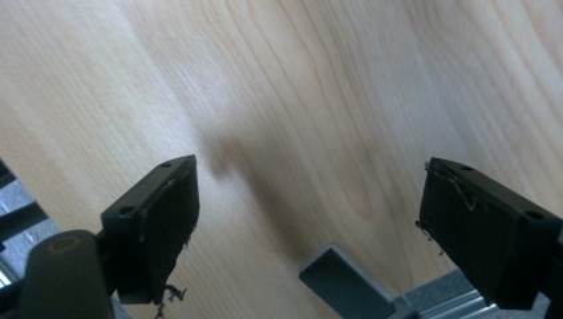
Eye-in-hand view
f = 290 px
Judging from the image, how far is pixel <191, 37> from pixel <311, 161>?
Options: 3 centimetres | 7 centimetres
7 centimetres
Distance of pixel <311, 161> from the lens?
Options: 12 centimetres | 6 centimetres
12 centimetres
Tell me if pixel <53, 297> is farther away than pixel <191, 37>.
Options: Yes | No
No
Need depth of pixel <157, 233> from the camera.
Options: 11 centimetres | 18 centimetres | 7 centimetres
7 centimetres
How far does pixel <284, 145> sit from pixel <157, 233>?
Options: 6 centimetres | 13 centimetres
6 centimetres
Camera-to-pixel <284, 190> range?
Options: 21 centimetres | 7 centimetres | 12 centimetres | 4 centimetres
12 centimetres
Depth of pixel <141, 103> from the viewer?
Options: 5 centimetres | 12 centimetres | 7 centimetres | 3 centimetres
12 centimetres
Give the 3D distance separating pixel <141, 103> and pixel <53, 297>.
Options: 8 centimetres | 12 centimetres
8 centimetres
